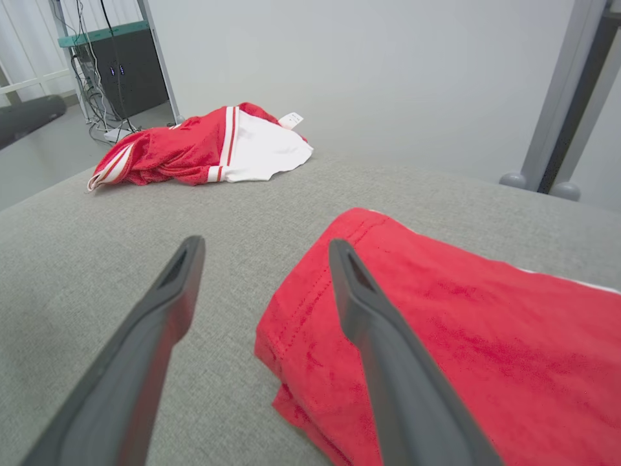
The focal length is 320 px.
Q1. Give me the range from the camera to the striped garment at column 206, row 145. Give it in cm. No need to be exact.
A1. Around 37 cm.

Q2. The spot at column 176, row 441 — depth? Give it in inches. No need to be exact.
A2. The camera is 6 in from the spot at column 176, row 441.

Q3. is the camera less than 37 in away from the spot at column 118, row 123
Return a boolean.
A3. false

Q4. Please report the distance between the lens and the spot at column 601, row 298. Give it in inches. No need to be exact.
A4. Looks like 7 in.

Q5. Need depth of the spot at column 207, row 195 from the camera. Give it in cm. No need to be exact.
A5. About 35 cm.

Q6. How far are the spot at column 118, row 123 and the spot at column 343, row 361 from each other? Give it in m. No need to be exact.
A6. Approximately 2.21 m.

